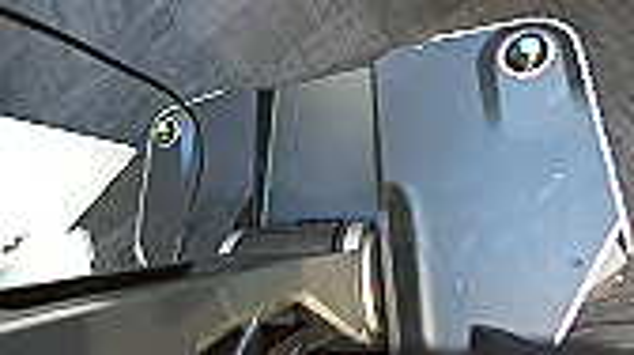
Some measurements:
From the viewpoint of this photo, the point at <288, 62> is 86 cm away.
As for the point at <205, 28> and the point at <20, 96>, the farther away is the point at <20, 96>.
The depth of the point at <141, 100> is 99 cm.
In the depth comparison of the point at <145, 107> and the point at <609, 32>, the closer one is the point at <609, 32>.
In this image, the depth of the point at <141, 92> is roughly 99 cm.
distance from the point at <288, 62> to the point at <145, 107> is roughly 46 cm
